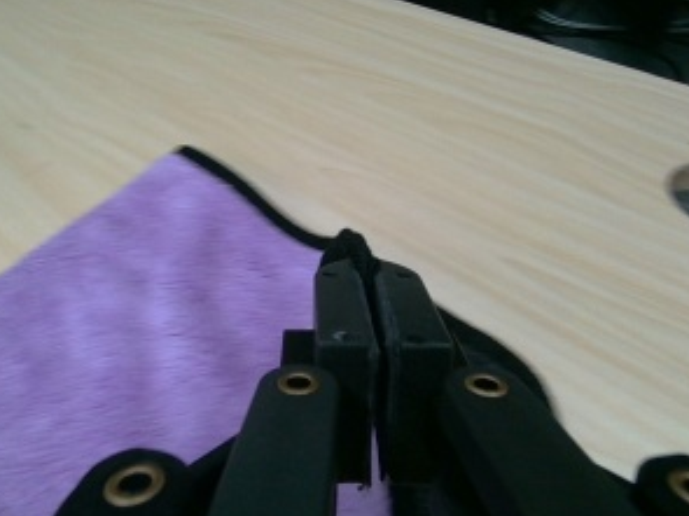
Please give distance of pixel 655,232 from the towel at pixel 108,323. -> 230 millimeters
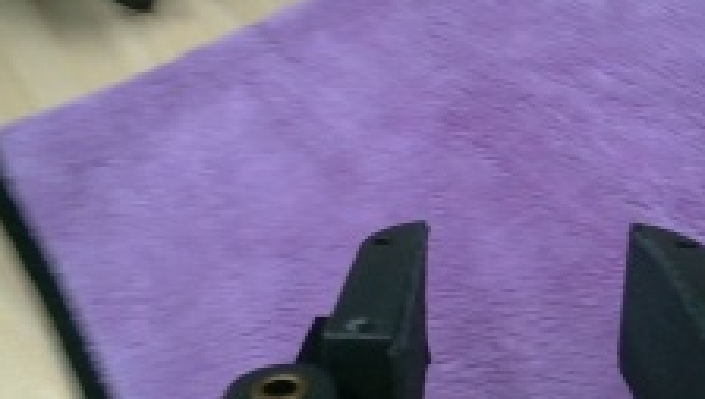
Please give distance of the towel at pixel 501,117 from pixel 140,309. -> 125 millimeters
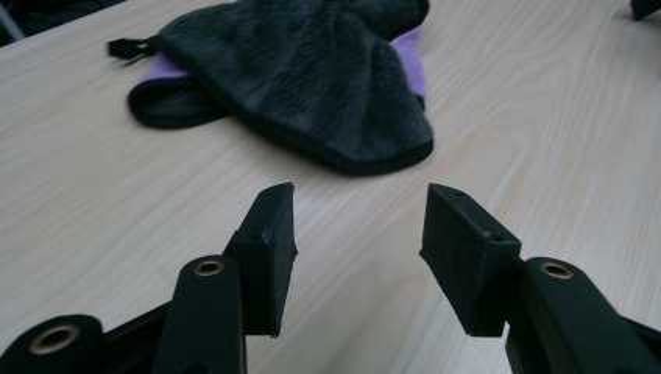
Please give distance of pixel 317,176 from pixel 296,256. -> 52 millimeters
